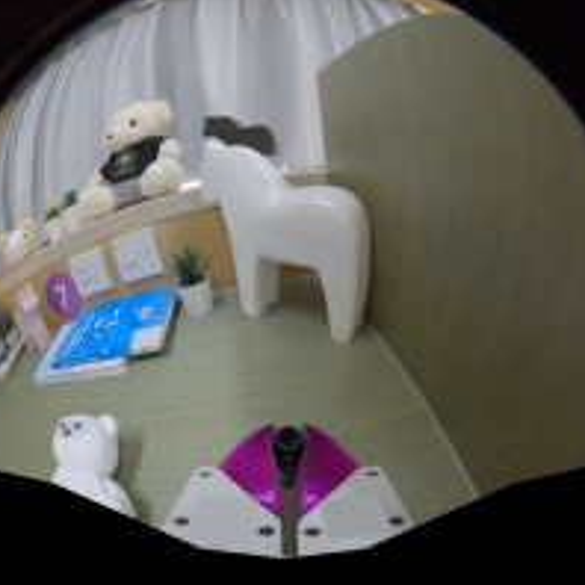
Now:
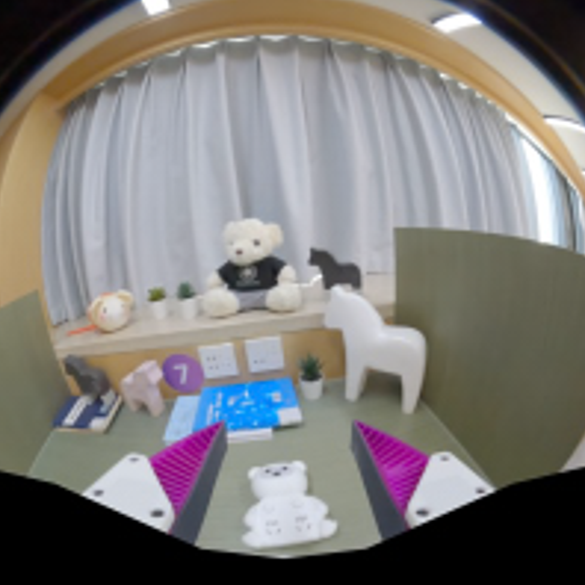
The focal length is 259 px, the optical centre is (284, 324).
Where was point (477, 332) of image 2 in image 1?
[460, 166]
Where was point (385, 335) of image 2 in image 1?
[285, 197]
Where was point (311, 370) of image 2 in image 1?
[190, 271]
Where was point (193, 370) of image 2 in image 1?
[70, 290]
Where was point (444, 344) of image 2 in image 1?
[398, 210]
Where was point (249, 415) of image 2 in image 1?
[104, 340]
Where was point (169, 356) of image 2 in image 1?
[49, 277]
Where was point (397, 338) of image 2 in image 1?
[305, 200]
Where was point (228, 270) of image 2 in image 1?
[109, 164]
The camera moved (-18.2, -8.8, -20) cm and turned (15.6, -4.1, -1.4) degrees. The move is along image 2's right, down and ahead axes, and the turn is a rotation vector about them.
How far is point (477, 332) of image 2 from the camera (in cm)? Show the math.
Match in image 1: (460, 166)
Lens distortion: too large to triangulate
Depth by eye ~ 34.1 cm
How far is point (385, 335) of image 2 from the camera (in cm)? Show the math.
Match in image 1: (285, 197)
Lens distortion: too large to triangulate
Depth by eye ~ 49.6 cm
